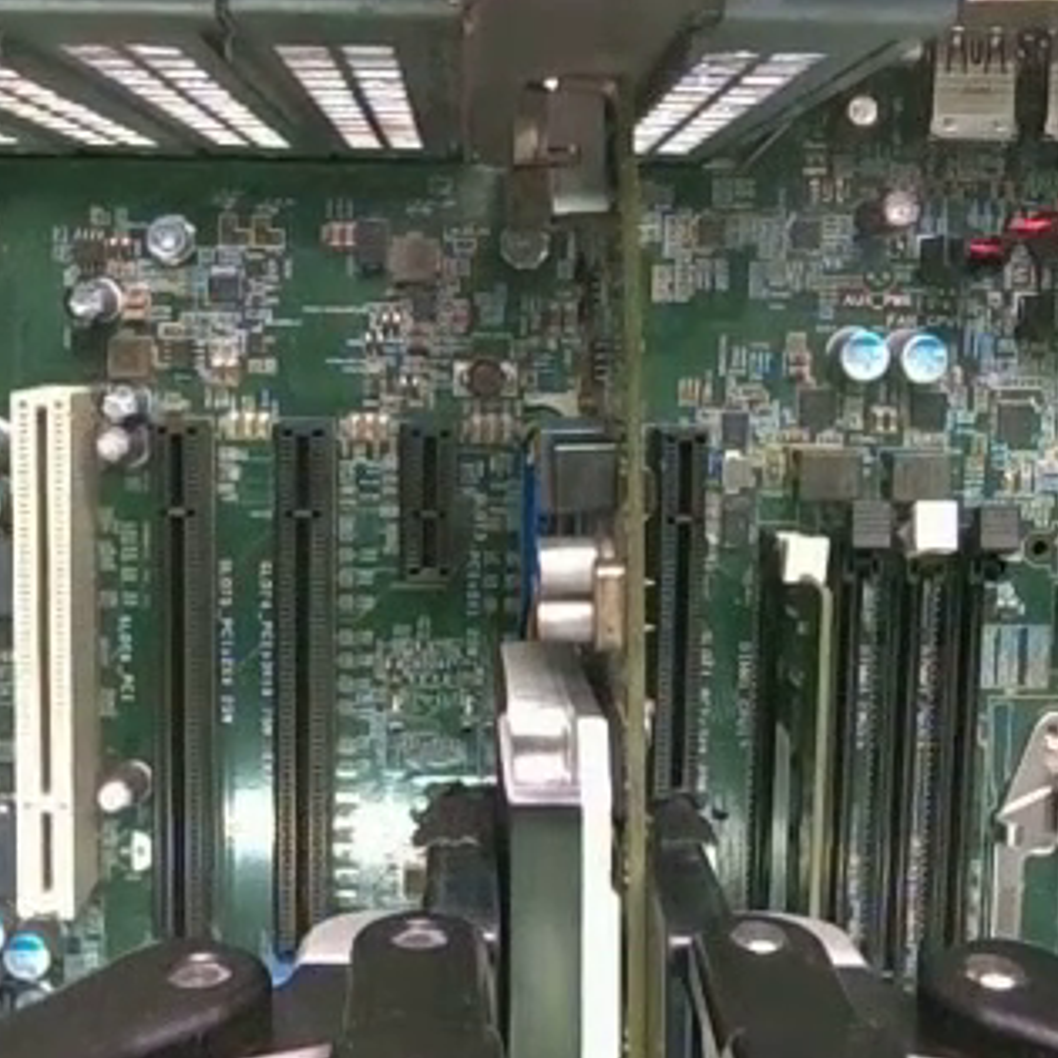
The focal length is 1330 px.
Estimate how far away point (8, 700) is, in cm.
22.4
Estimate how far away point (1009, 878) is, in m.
0.226
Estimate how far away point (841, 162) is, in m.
0.220
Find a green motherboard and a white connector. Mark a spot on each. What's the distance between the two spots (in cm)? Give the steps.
Green motherboard: at (915, 596), depth ≈ 22.0 cm
White connector: at (52, 418), depth ≈ 20.8 cm
Difference across the image ≈ 14.3 cm
Depth difference = 22.0 - 20.8 = 1.2 cm
Total distance = sqrt(difference across the image^2 + depth difference^2) = sqrt(14.3^2 + 1.2^2) = 14.4 cm
